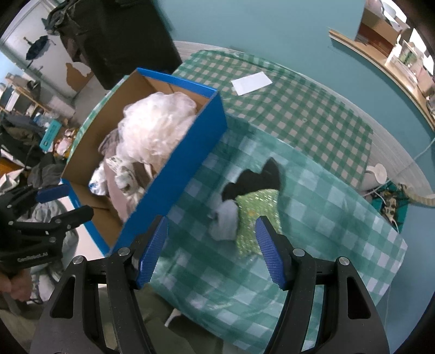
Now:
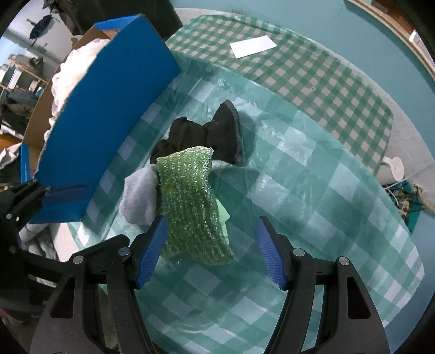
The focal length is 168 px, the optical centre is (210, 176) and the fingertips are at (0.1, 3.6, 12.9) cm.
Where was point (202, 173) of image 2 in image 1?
[274, 204]
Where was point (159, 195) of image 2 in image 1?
[240, 218]
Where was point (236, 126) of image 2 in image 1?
[279, 174]
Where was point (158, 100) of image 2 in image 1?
[214, 151]
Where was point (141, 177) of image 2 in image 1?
[231, 209]
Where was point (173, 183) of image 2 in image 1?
[254, 210]
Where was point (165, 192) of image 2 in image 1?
[247, 216]
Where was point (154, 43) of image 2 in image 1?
[220, 113]
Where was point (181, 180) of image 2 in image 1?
[260, 208]
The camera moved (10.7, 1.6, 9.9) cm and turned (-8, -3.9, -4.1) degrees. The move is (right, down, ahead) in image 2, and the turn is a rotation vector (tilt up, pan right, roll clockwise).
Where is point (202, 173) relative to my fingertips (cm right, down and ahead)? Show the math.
Same point in image 1: (274, 204)
Lens distortion: too large to triangulate
Depth ≈ 11.8 cm
Right of the camera = (x − centre x) × depth / focal length = (202 − 210) × 11.8 / 168 = -0.6 cm
Down from the camera = (y − centre y) × depth / focal length = (173 − 176) × 11.8 / 168 = -0.2 cm
Offset = (right, down, depth) − fingertips = (-0.6, -0.2, 11.8) − (0.1, 3.6, 12.9) = (-0.7, -3.8, -1.1) cm
Between the fingers? no
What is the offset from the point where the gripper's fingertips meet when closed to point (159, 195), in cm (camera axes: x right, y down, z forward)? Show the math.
Same point in image 1: (240, 218)
Lens distortion: small
Without the rotation = (240, 218) rotated by (8, 3.9, 4.1) degrees = (249, 197)
Parallax in x = 249 − 159 = 90 px
Pixels from centre = 249 − 210 = 39 px
Depth = (focal length × move right − pixels from centre × move ahead) / parallax = (168 × 10.7 − 39 × 9.9) / 90 = (1797.6 − 386.1) / 90 = 1411.5 / 90 = 15.7 cm
Right of the camera ≈ -4.9 cm
Down from the camera ≈ 1.9 cm
Offset = (right, down, depth) − fingertips = (-4.9, 1.9, 15.7) − (0.1, 3.6, 12.9) = (-5.0, -1.7, 2.8) cm
Between the fingers? no
